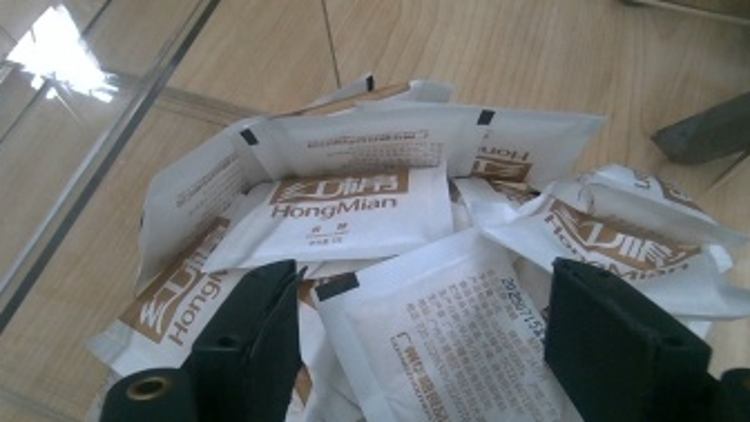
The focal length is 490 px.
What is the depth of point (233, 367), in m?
0.069
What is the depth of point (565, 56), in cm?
22.7
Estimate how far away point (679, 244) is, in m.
0.121
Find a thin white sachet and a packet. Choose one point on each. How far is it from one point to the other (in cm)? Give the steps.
Thin white sachet: pixel (434, 322), depth ≈ 11.0 cm
Packet: pixel (347, 217), depth ≈ 13.7 cm
Gap across the image ≈ 3.4 cm
Depth gap = 13.7 − 11.0 = 2.7 cm
Total distance = √(gap across the image² + depth gap²) = √(3.4² + 2.7²) = 4.3 cm
